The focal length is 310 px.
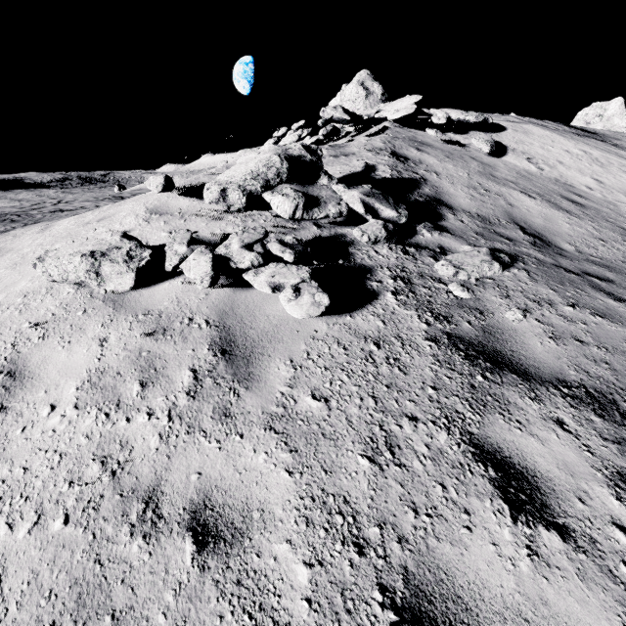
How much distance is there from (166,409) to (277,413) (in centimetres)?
89

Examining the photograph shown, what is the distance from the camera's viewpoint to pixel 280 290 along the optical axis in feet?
10.9

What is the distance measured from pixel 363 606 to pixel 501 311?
3.12 m

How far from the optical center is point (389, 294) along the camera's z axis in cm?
372

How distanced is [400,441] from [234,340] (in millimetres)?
1723

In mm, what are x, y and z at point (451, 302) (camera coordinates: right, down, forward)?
(1617, -120, 3656)

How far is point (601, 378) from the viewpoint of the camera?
288cm

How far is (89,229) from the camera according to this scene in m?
5.49

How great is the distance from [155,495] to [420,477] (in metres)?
1.76

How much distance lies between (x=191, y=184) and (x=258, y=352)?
4.85 metres

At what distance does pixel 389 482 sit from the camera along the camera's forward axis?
210cm

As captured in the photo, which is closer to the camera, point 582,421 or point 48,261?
point 582,421

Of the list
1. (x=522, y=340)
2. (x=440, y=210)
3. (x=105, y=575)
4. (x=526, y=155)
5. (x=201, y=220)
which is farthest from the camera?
(x=526, y=155)

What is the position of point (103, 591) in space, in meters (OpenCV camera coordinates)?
(-1.14, 1.51, 1.70)

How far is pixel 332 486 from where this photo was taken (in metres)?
2.06

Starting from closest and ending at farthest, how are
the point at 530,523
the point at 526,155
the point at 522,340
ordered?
the point at 530,523 → the point at 522,340 → the point at 526,155

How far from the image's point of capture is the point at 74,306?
351 centimetres

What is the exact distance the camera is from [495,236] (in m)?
5.46

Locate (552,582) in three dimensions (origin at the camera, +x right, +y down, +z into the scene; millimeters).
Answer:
(1327, 1495, 1736)

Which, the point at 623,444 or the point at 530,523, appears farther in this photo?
the point at 623,444

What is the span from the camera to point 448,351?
3.05m

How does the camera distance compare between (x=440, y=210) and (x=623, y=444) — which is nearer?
(x=623, y=444)

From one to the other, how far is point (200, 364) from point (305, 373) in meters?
0.96
